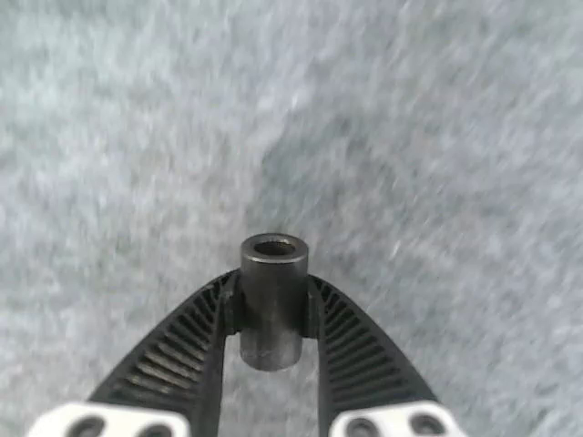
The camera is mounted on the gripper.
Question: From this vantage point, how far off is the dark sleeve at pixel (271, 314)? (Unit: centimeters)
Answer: 11 cm.

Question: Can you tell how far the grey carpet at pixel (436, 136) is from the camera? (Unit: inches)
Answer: 5 in.

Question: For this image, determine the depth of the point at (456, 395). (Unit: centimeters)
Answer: 14 cm.

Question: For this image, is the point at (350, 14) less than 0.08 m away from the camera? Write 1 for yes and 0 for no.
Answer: 0

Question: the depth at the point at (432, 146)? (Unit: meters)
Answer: 0.13 m.

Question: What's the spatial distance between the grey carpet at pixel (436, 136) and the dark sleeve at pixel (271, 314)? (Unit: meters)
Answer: 0.08 m.

